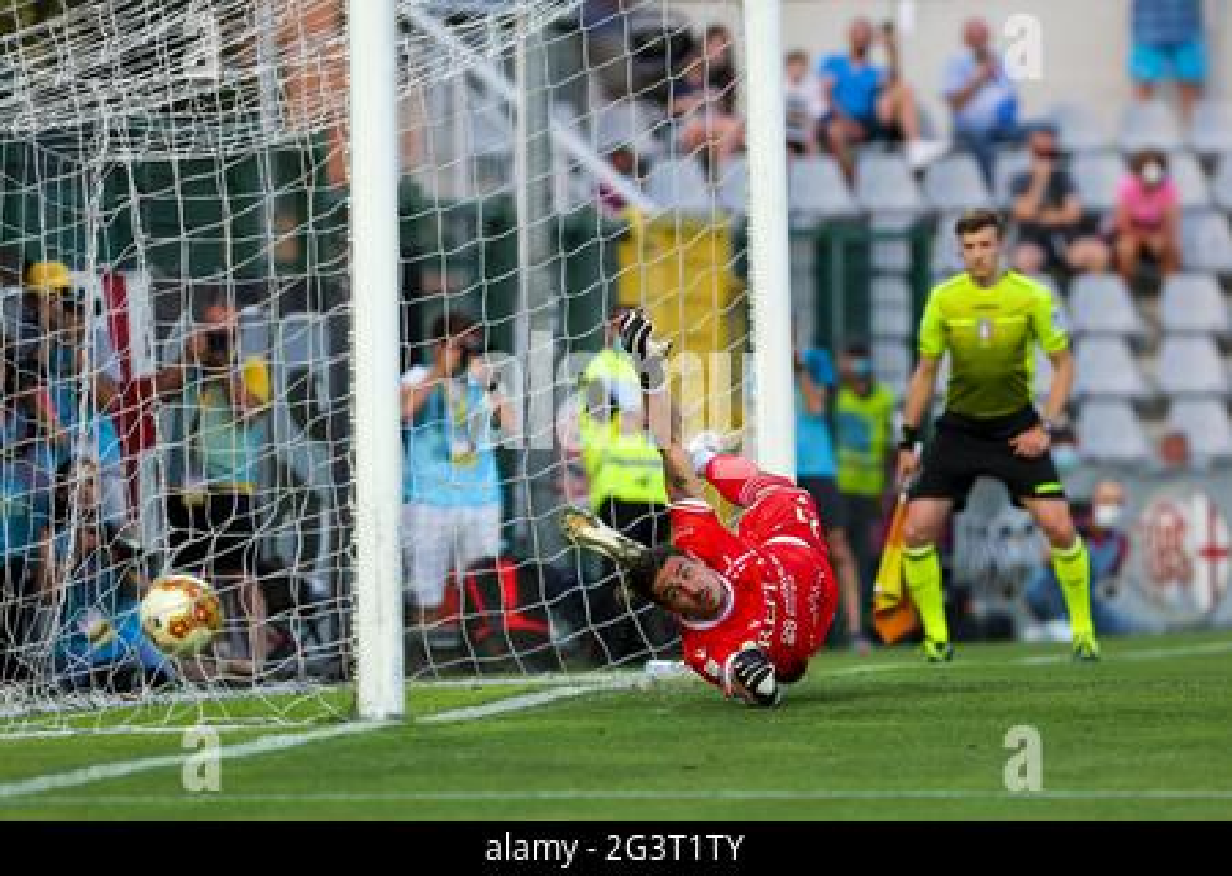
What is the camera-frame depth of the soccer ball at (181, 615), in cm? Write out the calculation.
Opposite edges: (139, 615), (223, 615)
True span across the line of sight: about 30.4 cm
Span in pixels = 223 - 139 = 84 px
Focal length: about 3120 px
Depth = focal length * true span / span in pixels = 3120 * 30.4 / 84 = 1129.1 cm
